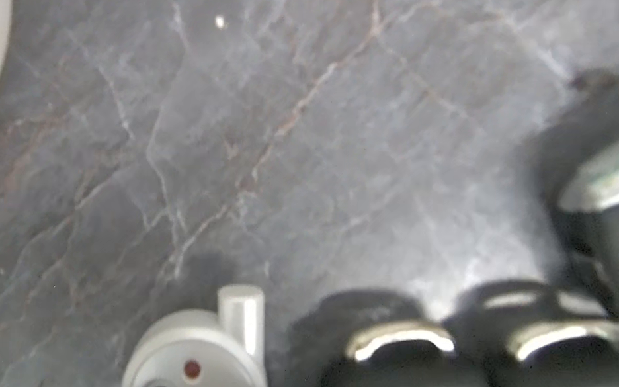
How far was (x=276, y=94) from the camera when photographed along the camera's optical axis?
9.3 cm

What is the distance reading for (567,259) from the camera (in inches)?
4.31

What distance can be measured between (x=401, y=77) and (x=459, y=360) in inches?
2.09

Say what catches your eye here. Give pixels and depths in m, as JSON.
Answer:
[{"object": "small white car key", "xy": [198, 386], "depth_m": 0.081}]

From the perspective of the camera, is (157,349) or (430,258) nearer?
(157,349)

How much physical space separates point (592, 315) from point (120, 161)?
104mm

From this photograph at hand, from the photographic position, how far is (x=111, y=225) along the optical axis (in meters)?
0.09

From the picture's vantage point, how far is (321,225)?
9.9cm

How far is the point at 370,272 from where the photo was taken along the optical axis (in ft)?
0.34

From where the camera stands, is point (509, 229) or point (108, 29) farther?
point (509, 229)

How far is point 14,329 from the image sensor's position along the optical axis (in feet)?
0.29

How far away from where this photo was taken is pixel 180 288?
0.310 ft

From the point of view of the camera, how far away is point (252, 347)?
8.9 cm

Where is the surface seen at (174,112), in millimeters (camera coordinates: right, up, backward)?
(-28, 16, -88)

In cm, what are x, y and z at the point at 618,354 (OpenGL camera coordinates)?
(5.5, -2.8, -10.2)

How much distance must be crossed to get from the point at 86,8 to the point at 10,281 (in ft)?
0.19
